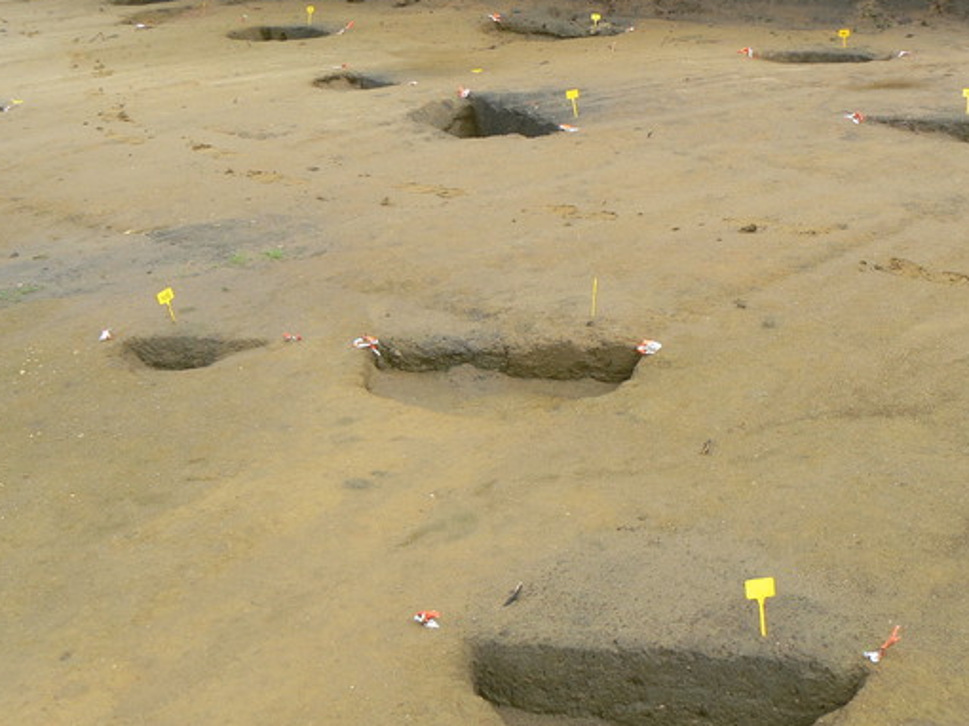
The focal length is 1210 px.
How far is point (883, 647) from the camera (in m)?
2.73
